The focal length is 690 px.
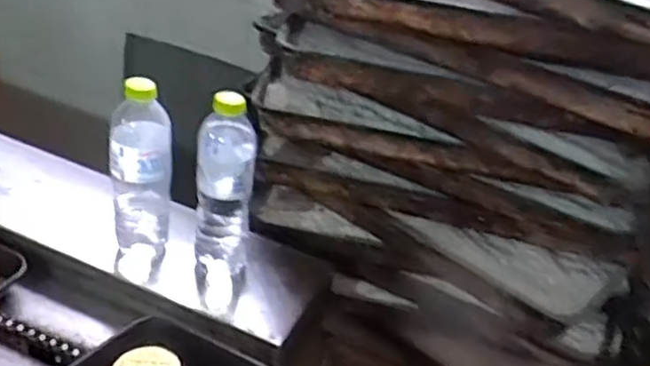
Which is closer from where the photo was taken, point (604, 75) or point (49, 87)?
point (604, 75)

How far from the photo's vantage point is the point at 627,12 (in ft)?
2.366

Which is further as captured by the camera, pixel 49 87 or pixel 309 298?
pixel 49 87

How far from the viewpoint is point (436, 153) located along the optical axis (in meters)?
0.906

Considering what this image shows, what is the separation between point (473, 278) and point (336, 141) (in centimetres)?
26.3

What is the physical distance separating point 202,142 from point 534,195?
478 mm

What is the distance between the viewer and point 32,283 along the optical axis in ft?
2.792

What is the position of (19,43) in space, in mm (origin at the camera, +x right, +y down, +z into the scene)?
(-756, -341, 1718)

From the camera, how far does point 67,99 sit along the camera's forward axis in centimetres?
175.7

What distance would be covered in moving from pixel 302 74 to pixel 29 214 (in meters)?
0.406

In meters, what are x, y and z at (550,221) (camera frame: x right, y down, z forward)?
(0.303, 0.054, 0.935)

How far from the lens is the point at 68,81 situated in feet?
5.671

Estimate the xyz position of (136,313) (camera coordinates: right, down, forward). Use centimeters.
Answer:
(-23.1, 16.0, 82.5)

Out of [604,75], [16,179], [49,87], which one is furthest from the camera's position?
[49,87]

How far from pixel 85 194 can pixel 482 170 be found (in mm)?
538

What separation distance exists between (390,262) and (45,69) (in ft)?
3.759

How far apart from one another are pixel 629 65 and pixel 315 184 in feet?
1.375

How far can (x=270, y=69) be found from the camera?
39.98 inches

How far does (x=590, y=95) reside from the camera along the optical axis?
778mm

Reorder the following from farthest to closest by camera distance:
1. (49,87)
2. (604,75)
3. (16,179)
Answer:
(49,87), (16,179), (604,75)

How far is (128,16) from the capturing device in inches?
61.44

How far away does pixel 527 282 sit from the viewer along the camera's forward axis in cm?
92.6
